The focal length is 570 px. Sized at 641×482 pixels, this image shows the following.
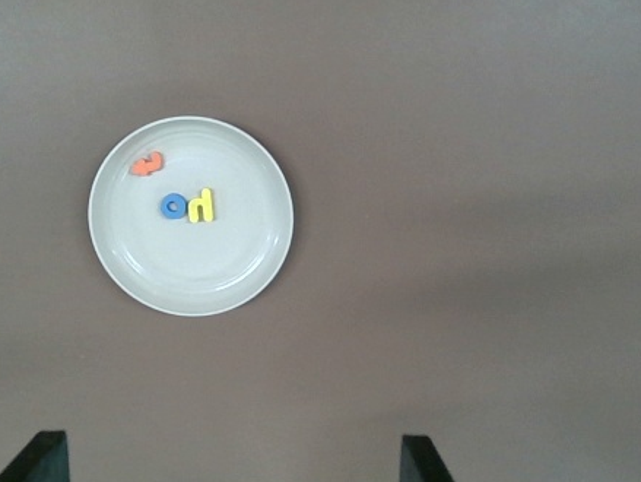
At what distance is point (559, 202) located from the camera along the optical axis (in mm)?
600

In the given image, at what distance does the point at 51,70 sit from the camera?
516 mm

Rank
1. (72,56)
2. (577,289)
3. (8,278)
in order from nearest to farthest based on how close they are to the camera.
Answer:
(72,56)
(8,278)
(577,289)

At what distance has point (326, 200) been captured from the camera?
57.4cm

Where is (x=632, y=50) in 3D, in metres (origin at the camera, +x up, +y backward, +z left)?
(0.185, -0.569, -0.302)

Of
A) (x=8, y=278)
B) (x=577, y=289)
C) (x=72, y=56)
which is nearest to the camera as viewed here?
(x=72, y=56)

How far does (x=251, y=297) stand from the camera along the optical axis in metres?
0.57

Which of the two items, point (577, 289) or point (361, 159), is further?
point (577, 289)

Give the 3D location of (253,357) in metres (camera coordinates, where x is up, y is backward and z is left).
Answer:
(-0.126, -0.609, 0.073)

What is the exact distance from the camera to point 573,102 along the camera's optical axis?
1.888ft

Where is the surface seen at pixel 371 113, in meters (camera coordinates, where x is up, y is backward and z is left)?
(0.125, -0.558, -0.049)

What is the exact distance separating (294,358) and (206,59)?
1.057 ft

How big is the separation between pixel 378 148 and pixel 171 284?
0.823ft

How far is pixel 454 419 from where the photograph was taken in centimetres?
65.3

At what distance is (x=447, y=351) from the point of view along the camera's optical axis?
630mm

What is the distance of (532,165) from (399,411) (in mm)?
301

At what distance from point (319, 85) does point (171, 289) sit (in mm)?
252

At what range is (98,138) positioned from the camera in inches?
21.10

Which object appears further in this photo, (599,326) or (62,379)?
(599,326)

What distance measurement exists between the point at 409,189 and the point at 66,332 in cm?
39.0

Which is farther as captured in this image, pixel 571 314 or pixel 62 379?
pixel 571 314

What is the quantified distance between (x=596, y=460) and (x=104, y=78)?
69.1 centimetres

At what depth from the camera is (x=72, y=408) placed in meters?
0.60
